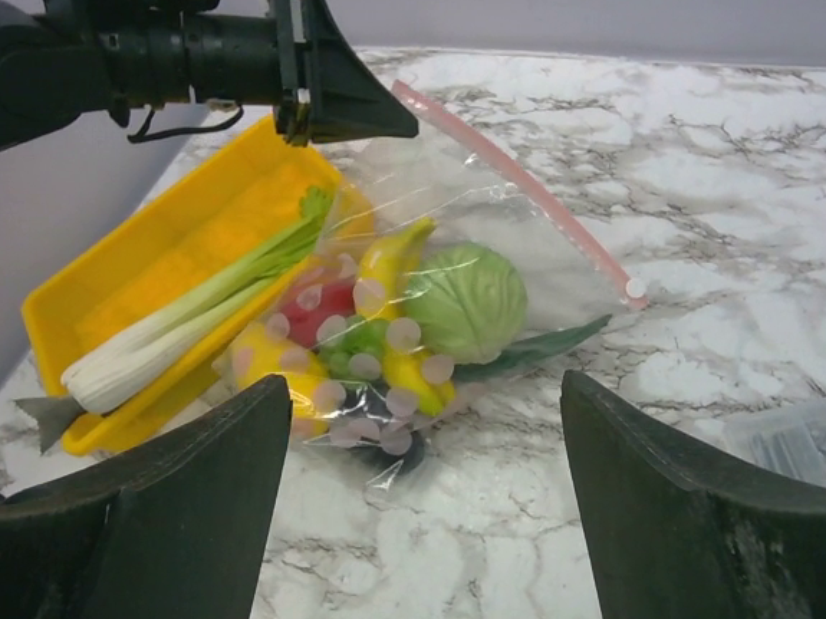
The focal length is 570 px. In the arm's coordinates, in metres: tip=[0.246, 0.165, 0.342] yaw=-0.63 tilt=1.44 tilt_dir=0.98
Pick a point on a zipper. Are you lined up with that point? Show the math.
Zipper: at (517, 180)
Spot straight below the gripper: (559, 565)
Error right in the image ≈ 0.014 m (as if seen from straight overhead; perspective puts the point's pixel left of the landing spot)
Error up in the image ≈ 0.237 m
Image right, in the arm's axes = (cos(yaw), sin(yaw)) = (cos(-0.63), sin(-0.63)) = (0.808, -0.589)
Image up, in the arm's axes = (-sin(yaw), cos(yaw)) = (0.589, 0.808)
Move = error right × image right + error up × image up = 0.014 × (0.808, -0.589) + 0.237 × (0.589, 0.808) = (0.151, 0.183) m
New position = tip + move = (0.246, 0.165) + (0.151, 0.183) = (0.397, 0.348) m
Distance to move = √(0.151² + 0.183²) = 0.237 m
Lined up (within 0.02 m)? 0.237 ≥ 0.02, so no
